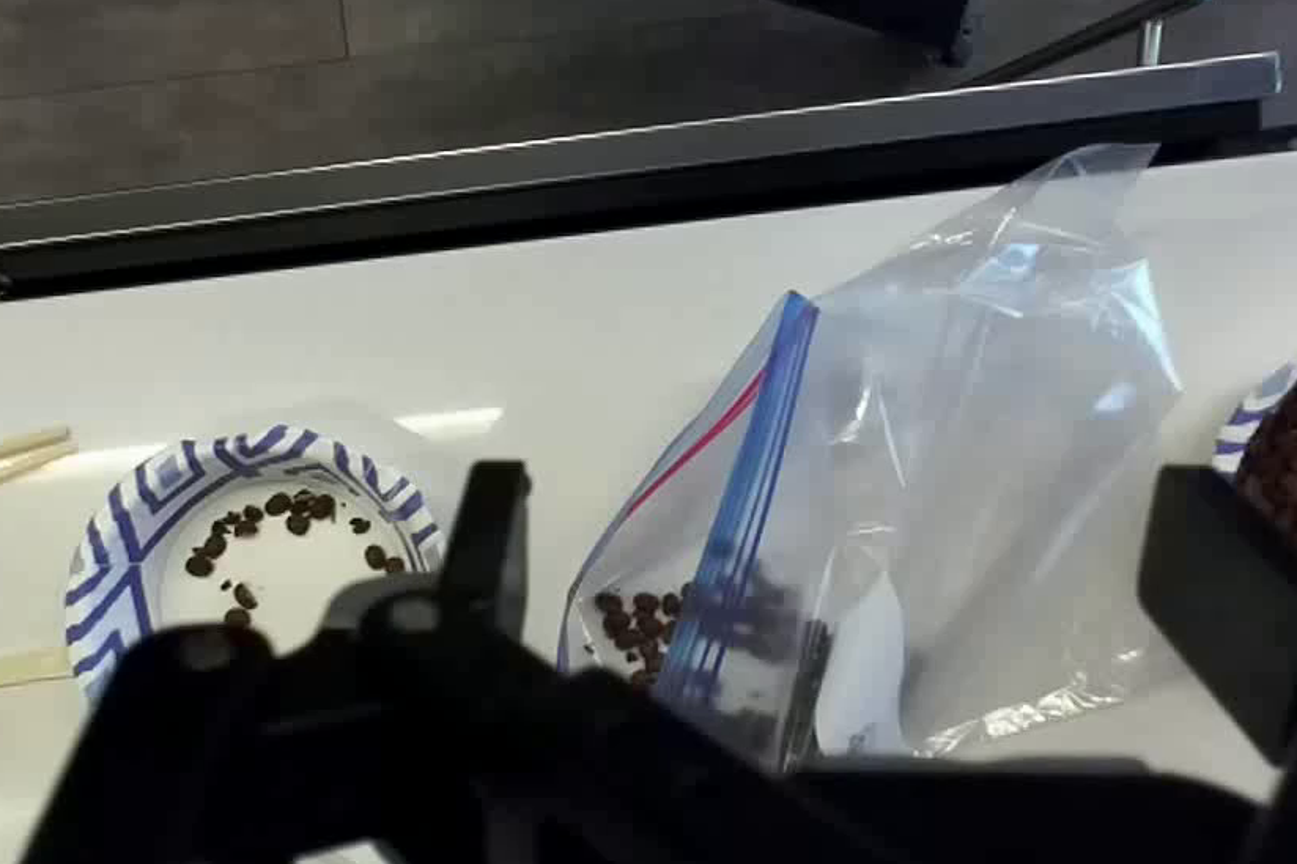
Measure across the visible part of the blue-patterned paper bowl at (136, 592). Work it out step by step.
Actual size: about 13.4 cm
Opposite edges: (67, 590), (420, 492)
Size in pixels = sqrt((420 - 67)^2 + (590 - 492)^2) = 366 px
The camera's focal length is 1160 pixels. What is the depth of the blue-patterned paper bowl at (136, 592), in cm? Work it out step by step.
Depth = focal length * actual size / size in pixels = 1160 * 13.4 / 366 = 42.5 cm
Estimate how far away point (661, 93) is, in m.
1.306
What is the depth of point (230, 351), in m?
0.451
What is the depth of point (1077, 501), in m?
0.455
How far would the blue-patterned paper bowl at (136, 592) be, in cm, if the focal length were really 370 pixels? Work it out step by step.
Depth = focal length * actual size / size in pixels = 370 * 13.4 / 366 = 13.5 cm
